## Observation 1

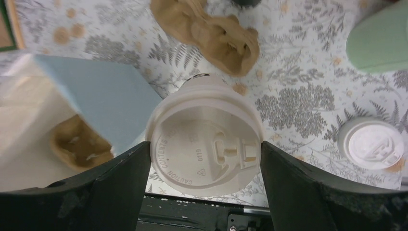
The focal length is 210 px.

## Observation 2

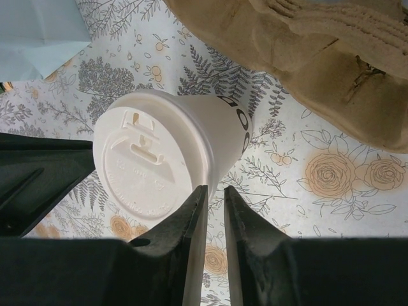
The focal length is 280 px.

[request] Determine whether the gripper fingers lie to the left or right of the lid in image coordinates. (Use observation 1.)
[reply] Left
